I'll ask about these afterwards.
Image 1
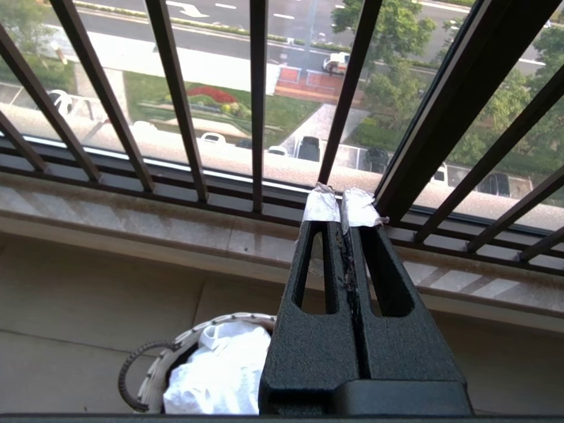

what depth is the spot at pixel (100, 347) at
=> About 34.3 inches from the camera.
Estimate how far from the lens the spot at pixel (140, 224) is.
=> I'd estimate 30.3 inches.
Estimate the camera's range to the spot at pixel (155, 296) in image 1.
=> I'd say 35.9 inches.
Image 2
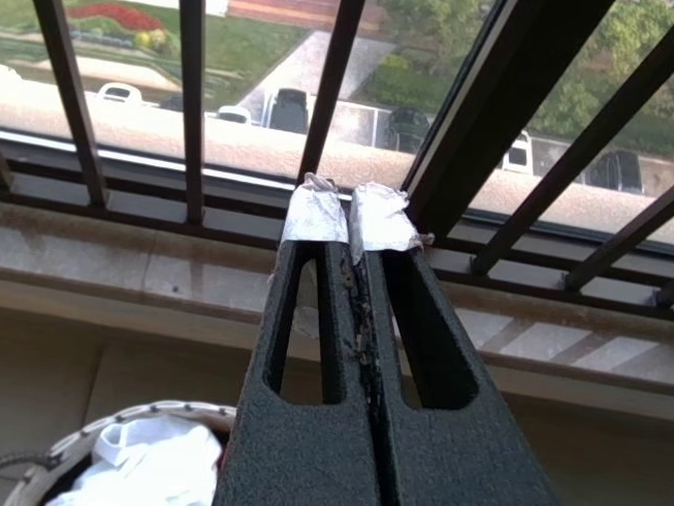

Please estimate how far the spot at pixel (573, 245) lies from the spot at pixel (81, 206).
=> I get 21.4 inches.
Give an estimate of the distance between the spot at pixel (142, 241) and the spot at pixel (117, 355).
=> Just about 9.0 inches.
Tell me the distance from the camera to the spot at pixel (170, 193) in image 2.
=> I'd estimate 28.4 inches.
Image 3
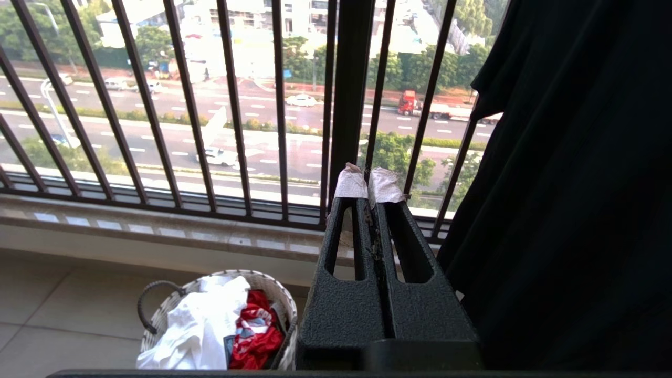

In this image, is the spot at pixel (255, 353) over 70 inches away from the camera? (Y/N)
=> N
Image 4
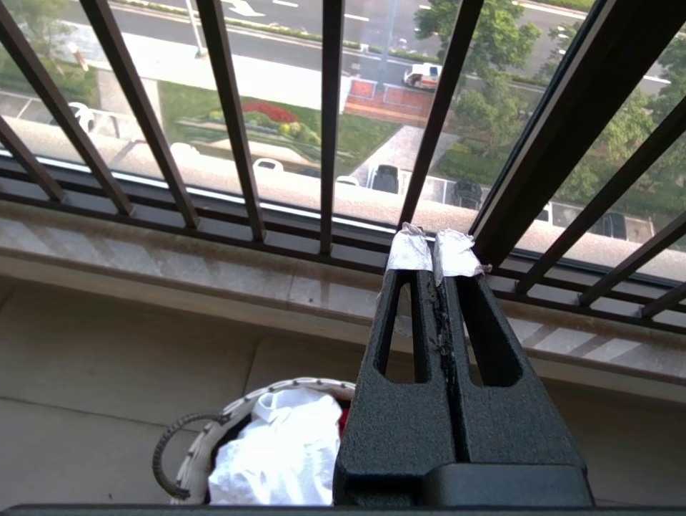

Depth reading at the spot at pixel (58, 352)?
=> The camera is 36.5 inches from the spot at pixel (58, 352).
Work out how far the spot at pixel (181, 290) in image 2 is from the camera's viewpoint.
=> That's 28.9 inches.
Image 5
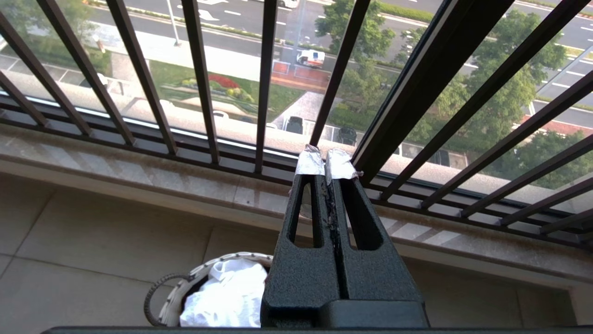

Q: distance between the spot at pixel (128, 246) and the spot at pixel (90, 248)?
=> That's roughly 4.2 inches.
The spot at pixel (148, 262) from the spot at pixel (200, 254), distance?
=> The distance is about 5.8 inches.
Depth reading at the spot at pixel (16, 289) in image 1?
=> Looks like 36.4 inches.
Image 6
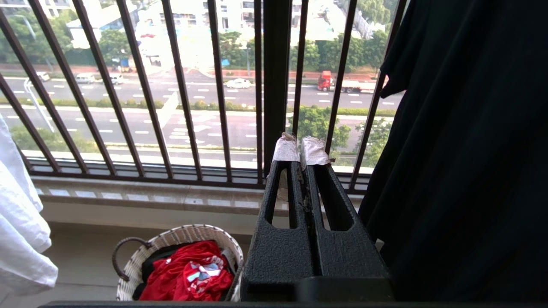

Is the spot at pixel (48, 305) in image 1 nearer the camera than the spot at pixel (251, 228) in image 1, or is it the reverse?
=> the spot at pixel (251, 228) in image 1
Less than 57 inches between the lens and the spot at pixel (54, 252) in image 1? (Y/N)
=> Y
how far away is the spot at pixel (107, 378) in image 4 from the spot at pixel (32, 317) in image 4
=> ~8.1 inches
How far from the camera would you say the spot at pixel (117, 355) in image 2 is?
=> Its depth is about 35.2 inches.
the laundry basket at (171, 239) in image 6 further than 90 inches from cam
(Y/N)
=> N
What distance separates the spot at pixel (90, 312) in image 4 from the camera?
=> Somewhere near 37.7 inches.
